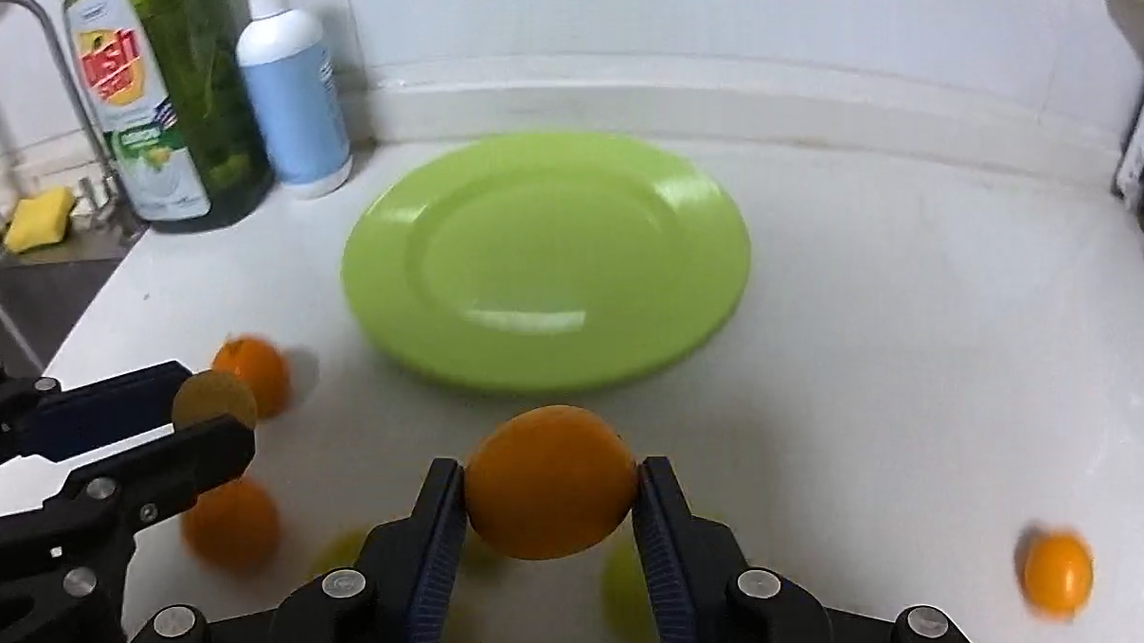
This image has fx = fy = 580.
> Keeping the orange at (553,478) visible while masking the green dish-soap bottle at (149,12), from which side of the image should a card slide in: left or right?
left
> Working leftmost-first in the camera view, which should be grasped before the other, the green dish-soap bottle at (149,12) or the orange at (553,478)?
the green dish-soap bottle
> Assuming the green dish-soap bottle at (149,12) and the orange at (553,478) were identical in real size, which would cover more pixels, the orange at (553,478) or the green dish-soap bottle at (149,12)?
the orange
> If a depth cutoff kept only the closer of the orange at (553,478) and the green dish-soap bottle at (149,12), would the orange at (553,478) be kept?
yes
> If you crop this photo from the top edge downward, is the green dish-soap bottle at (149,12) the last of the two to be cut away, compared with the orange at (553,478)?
no
